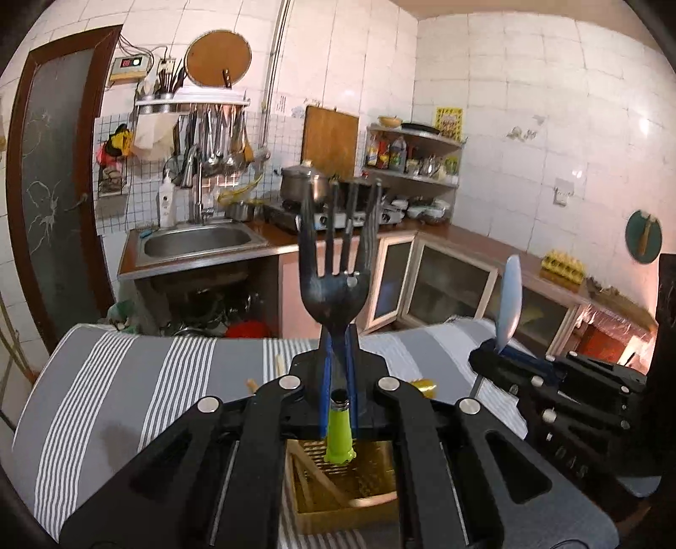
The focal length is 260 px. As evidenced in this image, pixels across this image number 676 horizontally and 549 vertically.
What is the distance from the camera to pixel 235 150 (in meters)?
1.164

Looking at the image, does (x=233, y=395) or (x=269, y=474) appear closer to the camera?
(x=269, y=474)

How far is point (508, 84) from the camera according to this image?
1211 millimetres

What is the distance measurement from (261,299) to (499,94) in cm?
209.3

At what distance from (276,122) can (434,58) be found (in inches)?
61.82

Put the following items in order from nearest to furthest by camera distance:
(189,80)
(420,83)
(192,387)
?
(192,387) → (189,80) → (420,83)

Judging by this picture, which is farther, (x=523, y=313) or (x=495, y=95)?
(x=495, y=95)

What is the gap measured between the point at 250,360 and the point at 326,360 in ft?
1.197

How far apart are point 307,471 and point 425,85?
248.1 cm

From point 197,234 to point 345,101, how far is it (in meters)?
1.284

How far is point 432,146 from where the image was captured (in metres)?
1.736

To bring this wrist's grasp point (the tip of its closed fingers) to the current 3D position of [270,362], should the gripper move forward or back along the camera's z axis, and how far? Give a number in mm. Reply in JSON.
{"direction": "forward", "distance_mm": 280}

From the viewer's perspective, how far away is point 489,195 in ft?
5.234

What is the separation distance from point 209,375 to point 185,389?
0.049m

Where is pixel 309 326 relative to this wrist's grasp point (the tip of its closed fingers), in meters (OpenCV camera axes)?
(-0.145, 0.254, 1.181)

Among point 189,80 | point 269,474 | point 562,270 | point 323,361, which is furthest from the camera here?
point 562,270

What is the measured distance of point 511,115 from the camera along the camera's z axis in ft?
4.236

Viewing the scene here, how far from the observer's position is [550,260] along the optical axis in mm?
1115

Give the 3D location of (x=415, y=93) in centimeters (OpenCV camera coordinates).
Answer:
(68.4, -155.4, 183.8)

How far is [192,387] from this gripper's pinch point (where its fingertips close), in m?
0.327

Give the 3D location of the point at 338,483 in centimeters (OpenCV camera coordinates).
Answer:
(0.0, 24.1, 22.1)

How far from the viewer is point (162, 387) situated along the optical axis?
302mm

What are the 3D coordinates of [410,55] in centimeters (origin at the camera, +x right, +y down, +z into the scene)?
(64.8, -190.3, 165.9)

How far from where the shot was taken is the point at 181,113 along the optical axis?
2.897 ft

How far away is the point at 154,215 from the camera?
105.4 cm

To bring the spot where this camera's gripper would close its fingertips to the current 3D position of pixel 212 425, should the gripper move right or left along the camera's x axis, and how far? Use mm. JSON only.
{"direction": "left", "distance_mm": 35}

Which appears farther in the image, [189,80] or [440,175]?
[440,175]
